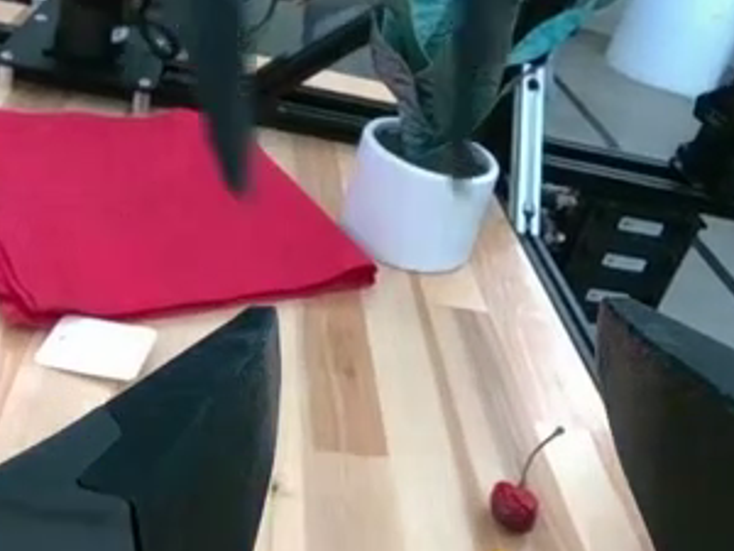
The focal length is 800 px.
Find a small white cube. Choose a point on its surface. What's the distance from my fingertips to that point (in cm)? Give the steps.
Where the fingertips would meet: at (436, 338), depth ≈ 11.0 cm
Small white cube: at (94, 346), depth ≈ 39.0 cm
Forward = object depth − fingertip depth = 39.0 − 11.0 = 28.0 cm
Right of the fingertips ≈ -14.3 cm
Down from the fingertips ≈ 5.3 cm
Total distance = √(forward² + right² + down²) = √(28.0² + (-14.3)² + 5.3²) = 31.9 cm
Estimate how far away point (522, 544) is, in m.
0.357
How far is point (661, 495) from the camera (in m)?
0.088
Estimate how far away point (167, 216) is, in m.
0.502
